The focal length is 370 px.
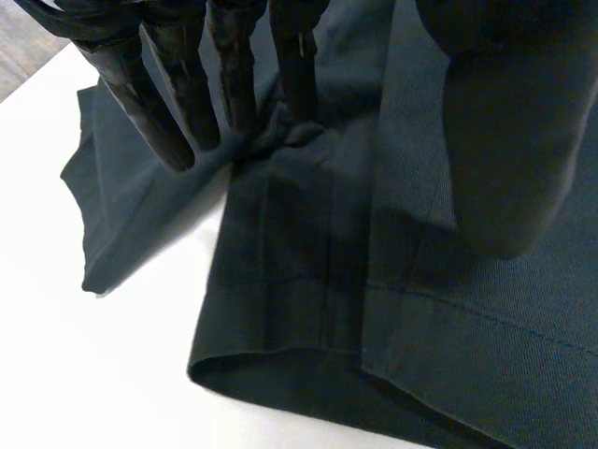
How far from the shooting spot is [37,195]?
1.213 ft

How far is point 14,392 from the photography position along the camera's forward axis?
237 millimetres

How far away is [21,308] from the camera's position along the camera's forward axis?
0.279 meters

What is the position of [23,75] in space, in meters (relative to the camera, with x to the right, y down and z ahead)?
(-0.446, -0.246, 0.587)

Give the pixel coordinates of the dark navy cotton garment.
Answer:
[393, 300]

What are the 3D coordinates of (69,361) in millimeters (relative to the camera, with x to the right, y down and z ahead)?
(-152, 88, 240)

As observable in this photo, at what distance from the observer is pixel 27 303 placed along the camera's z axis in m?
0.280

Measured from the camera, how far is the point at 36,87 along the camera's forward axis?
21.38 inches

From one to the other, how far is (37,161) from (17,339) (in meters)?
0.232

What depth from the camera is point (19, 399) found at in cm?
23.3

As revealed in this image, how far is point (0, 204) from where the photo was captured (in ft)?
1.231

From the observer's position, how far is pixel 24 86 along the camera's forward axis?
0.562 m
